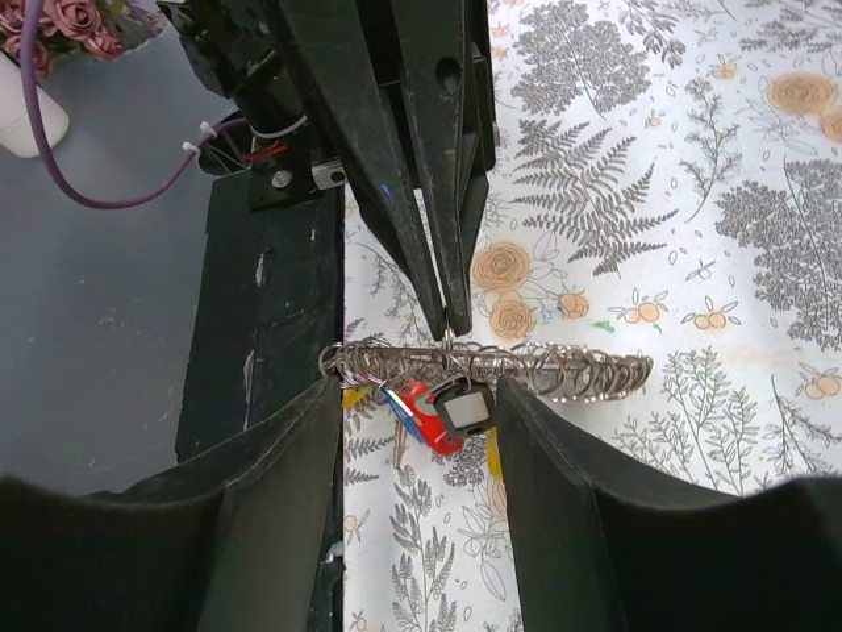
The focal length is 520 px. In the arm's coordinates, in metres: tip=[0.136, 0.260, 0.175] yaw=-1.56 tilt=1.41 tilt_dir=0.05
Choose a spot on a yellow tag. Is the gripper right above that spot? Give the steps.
Yellow tag: at (351, 398)
Spot straight below the gripper: (452, 437)
Error right in the picture ≈ -0.089 m
Error up in the picture ≈ 0.067 m
Picture right, in the arm's axes = (cos(yaw), sin(yaw)) = (cos(-1.56), sin(-1.56)) = (0.011, -1.000)
Picture up, in the arm's axes = (-sin(yaw), cos(yaw)) = (1.000, 0.011)
Move = error right · picture right + error up · picture up = -0.089 · (0.011, -1.000) + 0.067 · (1.000, 0.011) = (0.066, 0.090) m
Goal = tip + move = (0.136, 0.260) + (0.066, 0.090) = (0.202, 0.350) m
Distance to move = √(0.066² + 0.090²) = 0.112 m
Lined up (within 0.02 m)? 0.112 ≥ 0.02, so no
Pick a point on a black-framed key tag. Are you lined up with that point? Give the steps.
Black-framed key tag: at (463, 402)
Spot straight below the gripper: (452, 437)
Error right in the picture ≈ 0.006 m
Error up in the picture ≈ 0.009 m
Picture right, in the arm's axes = (cos(yaw), sin(yaw)) = (cos(-1.56), sin(-1.56)) = (0.011, -1.000)
Picture up, in the arm's axes = (-sin(yaw), cos(yaw)) = (1.000, 0.011)
Move = error right · picture right + error up · picture up = 0.006 · (0.011, -1.000) + 0.009 · (1.000, 0.011) = (0.009, -0.006) m
Goal = tip + move = (0.136, 0.260) + (0.009, -0.006) = (0.145, 0.254) m
Distance to move = √(0.009² + (-0.006)²) = 0.011 m
Lined up (within 0.02 m)? 0.011 < 0.02, so yes
